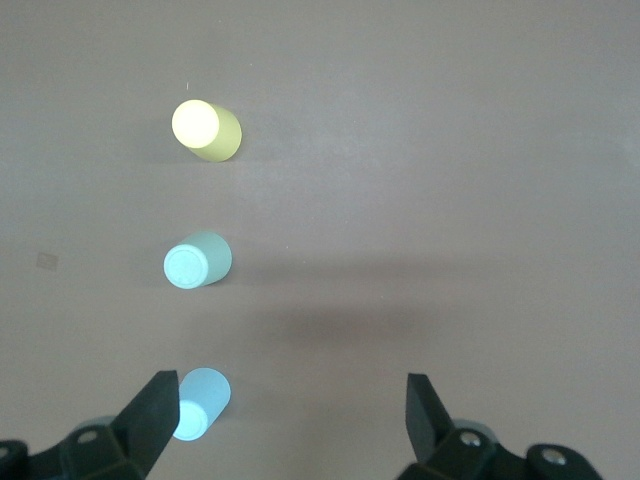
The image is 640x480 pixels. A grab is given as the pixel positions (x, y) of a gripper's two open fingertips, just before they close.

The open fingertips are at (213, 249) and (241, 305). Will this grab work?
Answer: No

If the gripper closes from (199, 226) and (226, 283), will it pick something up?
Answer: No

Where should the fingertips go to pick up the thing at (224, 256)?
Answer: [[183, 234], [212, 290]]

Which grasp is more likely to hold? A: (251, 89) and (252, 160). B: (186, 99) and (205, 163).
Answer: B

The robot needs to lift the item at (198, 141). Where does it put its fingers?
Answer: [[193, 159], [222, 99]]

